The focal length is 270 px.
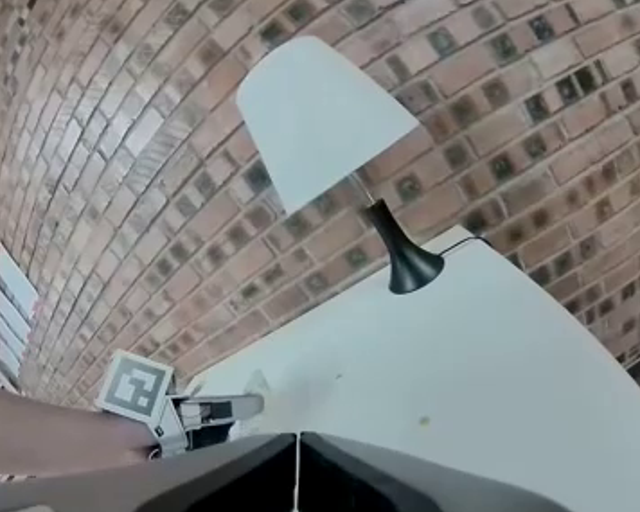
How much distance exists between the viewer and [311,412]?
0.969 feet

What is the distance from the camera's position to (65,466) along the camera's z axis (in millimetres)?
147

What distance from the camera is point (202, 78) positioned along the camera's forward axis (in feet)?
1.510

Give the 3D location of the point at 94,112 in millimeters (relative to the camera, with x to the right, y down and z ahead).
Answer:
(-515, -363, 496)

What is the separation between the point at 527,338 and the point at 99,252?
898mm

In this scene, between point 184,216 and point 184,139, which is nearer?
point 184,139

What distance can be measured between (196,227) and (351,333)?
1.319ft

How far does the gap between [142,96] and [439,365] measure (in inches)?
27.72

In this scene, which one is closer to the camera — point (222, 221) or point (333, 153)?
point (333, 153)

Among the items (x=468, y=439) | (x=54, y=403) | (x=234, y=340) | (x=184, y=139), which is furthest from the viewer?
(x=54, y=403)

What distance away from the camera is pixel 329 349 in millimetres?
400

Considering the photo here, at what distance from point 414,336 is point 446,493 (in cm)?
26.6

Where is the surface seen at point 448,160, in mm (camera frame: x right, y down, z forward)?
(228, -174, 463)

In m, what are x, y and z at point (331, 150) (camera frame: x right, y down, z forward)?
(0.013, -0.114, 0.289)

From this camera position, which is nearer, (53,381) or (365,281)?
(365,281)

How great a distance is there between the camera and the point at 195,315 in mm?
645

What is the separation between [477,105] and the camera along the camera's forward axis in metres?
0.423

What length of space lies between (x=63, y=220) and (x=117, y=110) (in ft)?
1.229

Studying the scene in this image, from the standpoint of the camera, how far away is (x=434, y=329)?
296mm

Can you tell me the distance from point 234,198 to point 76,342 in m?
0.907

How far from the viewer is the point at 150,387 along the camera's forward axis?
8.78 inches

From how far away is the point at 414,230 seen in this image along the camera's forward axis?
510 millimetres

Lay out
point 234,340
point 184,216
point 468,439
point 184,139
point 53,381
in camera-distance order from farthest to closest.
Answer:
point 53,381, point 234,340, point 184,216, point 184,139, point 468,439
